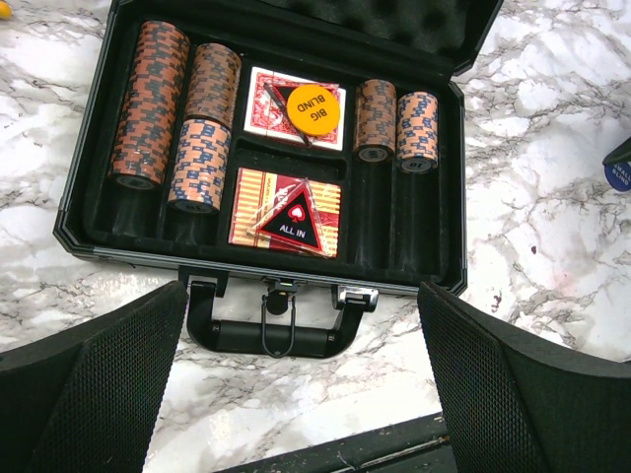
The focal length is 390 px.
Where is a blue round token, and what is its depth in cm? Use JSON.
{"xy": [616, 169], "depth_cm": 49.5}
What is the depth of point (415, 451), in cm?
34.7
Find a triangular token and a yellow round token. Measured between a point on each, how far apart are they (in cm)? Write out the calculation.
Triangular token: pixel (292, 224), depth ≈ 31.7 cm
Yellow round token: pixel (312, 105), depth ≈ 34.1 cm
Gap in the image plane ≈ 10.7 cm
Depth gap = 34.1 − 31.7 = 2.4 cm
Straight-line distance = √(gap in the image plane² + depth gap²) = √(10.7² + 2.4²) = 11.0 cm
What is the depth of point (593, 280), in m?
0.449
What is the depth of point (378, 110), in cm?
35.2
